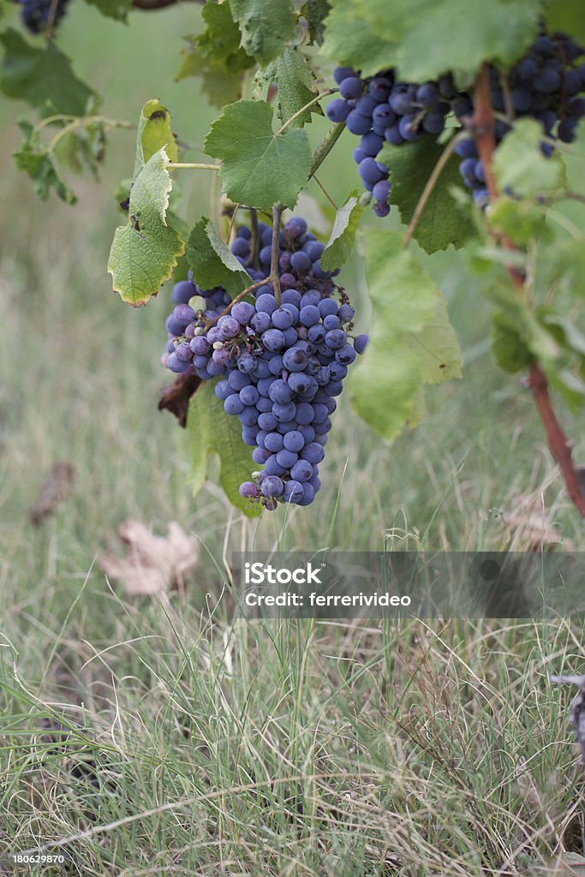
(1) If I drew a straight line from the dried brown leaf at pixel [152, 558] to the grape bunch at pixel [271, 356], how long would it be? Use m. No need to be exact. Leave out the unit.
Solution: 0.46
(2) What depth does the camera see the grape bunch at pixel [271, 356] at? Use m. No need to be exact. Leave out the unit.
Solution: 0.92
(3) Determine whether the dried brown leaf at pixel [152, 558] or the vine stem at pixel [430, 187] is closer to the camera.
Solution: vine stem
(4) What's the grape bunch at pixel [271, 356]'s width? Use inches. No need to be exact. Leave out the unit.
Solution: 5
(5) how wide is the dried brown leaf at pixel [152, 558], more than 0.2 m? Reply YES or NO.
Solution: NO
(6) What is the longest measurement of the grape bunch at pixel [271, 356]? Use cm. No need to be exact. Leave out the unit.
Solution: 20
